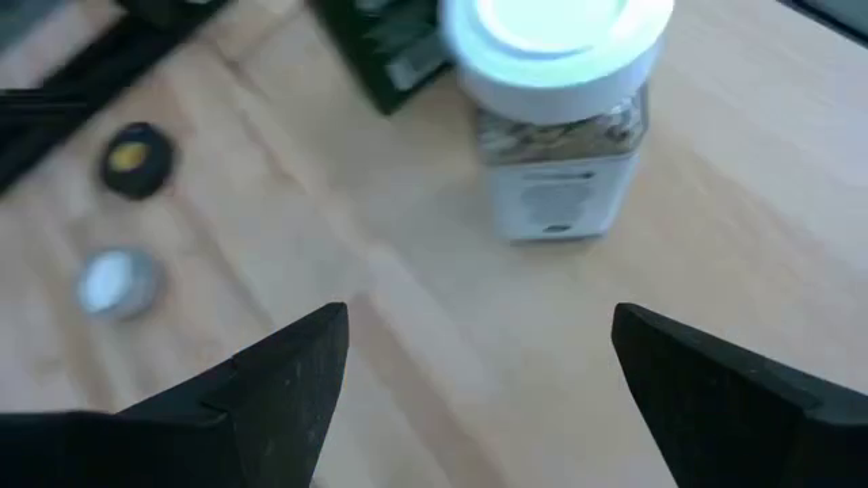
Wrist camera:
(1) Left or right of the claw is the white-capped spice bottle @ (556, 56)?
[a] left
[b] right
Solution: b
